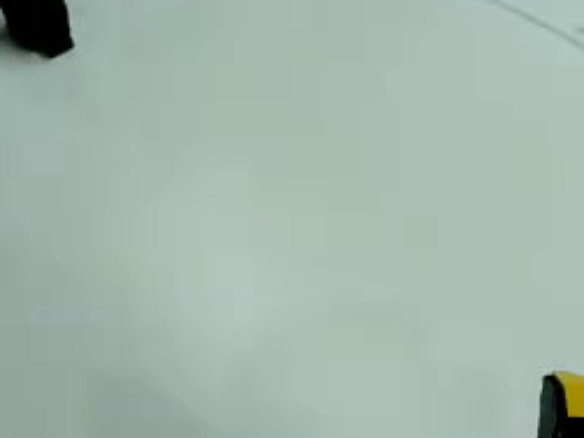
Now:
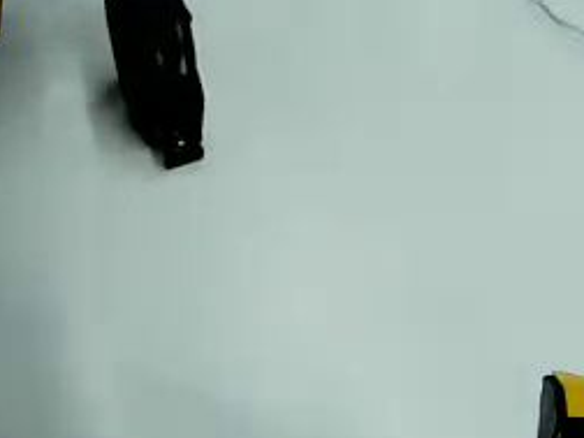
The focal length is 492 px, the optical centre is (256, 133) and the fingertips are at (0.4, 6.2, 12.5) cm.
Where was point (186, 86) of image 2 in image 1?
[55, 6]
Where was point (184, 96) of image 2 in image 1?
[55, 12]
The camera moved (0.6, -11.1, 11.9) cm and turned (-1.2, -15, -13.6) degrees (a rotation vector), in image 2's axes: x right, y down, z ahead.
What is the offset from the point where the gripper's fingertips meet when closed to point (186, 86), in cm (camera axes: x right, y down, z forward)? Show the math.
In image 1: (55, 6)
Lens distortion: too large to triangulate
Depth by eye ≈ 27.0 cm
Right of the camera = (x - centre x) · depth / focal length = (186 - 256) · 27.0 / 492 = -3.8 cm
Down from the camera = (y - centre y) · depth / focal length = (86 - 133) · 27.0 / 492 = -2.6 cm
From the fingertips = (right, down, depth) - fingertips = (-3.8, -2.6, 27.0) - (0.4, 6.2, 12.5) = (-4.2, -8.8, 14.5) cm
If I closed now, would that point be between the fingertips? no
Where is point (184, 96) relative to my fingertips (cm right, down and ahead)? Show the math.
In image 1: (55, 12)
Lens distortion: too large to triangulate
Depth by eye ≈ 26.9 cm
Right of the camera = (x - centre x) · depth / focal length = (184 - 256) · 26.9 / 492 = -3.9 cm
Down from the camera = (y - centre y) · depth / focal length = (96 - 133) · 26.9 / 492 = -2.0 cm
From the fingertips = (right, down, depth) - fingertips = (-3.9, -2.0, 26.9) - (0.4, 6.2, 12.5) = (-4.3, -8.2, 14.4) cm
If I closed now, would that point be between the fingertips? no
